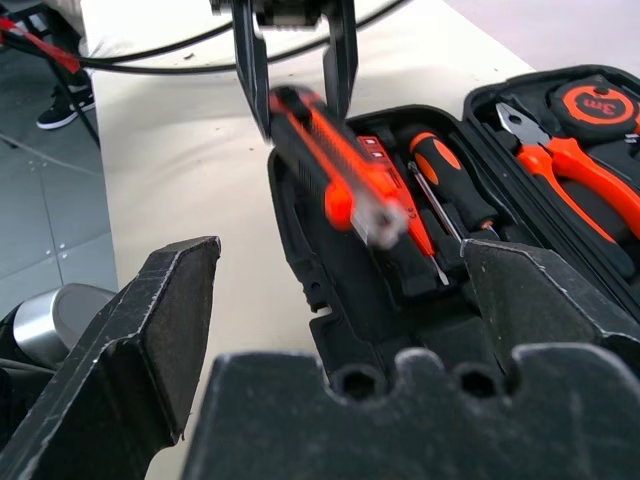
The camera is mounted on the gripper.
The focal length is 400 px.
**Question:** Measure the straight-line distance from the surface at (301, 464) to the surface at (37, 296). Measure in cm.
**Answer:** Approximately 42.3 centimetres.

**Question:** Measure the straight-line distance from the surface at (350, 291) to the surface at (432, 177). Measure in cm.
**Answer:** Approximately 9.6 centimetres.

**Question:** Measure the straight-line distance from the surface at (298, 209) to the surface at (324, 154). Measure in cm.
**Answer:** Approximately 6.7 centimetres.

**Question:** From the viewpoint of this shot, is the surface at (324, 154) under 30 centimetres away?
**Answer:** Yes.

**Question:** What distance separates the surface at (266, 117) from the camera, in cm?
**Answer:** Approximately 21.8 centimetres.

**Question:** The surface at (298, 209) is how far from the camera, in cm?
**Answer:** Approximately 25.1 centimetres.

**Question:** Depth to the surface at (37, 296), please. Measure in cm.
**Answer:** Approximately 37.1 centimetres.

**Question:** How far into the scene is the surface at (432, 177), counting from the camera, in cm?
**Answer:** Approximately 25.9 centimetres.

